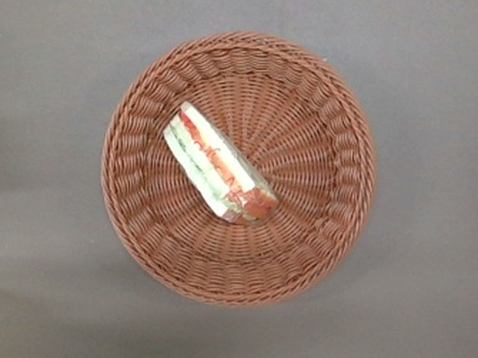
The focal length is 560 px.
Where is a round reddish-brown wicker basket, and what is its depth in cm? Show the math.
Pixel: (314, 104)
Edge pixels: (102, 168), (375, 168)
Apparent size = 375 − 102 = 273 px
True size ≈ 29.2 cm
Depth = focal length × true size ÷ apparent size = 560 × 29.2 ÷ 273 = 59.9 cm
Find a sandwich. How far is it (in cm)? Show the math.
Pixel: (219, 163)
Edge pixels: (195, 186), (236, 148)
Apparent size = √((236 − 195)² + (186 − 148)²) = 56 px
True size ≈ 5.5 cm
Depth = focal length × true size ÷ apparent size = 560 × 5.5 ÷ 56 = 55.0 cm
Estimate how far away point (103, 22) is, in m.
0.62
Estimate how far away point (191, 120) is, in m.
0.58
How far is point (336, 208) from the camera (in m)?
0.63
